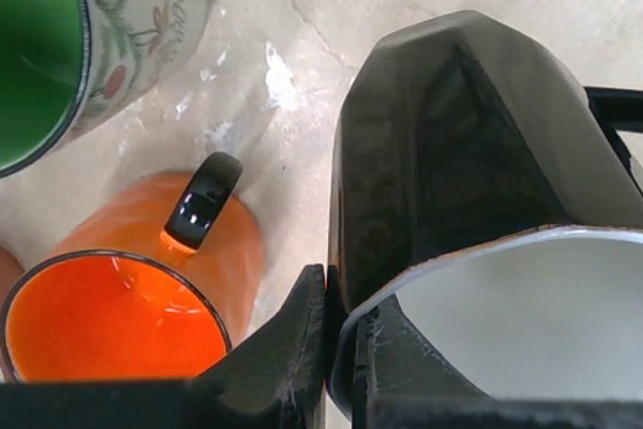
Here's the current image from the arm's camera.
If a grasp were aimed at the exact centre of this view, on which side of the orange mug near 138,297 would the gripper close, right or left?

Right

If objects in the photo were listed from top to bottom, which of the orange mug near 138,297 or the black handle near 207,192 would come earlier?

The black handle

Which side should I shove the black handle near 207,192 from, right or left, so it slides out of the frame across the closer side edge?

Right

Suppose you trimmed away the left half of the picture. Would most of the orange mug near 138,297 remain?

No

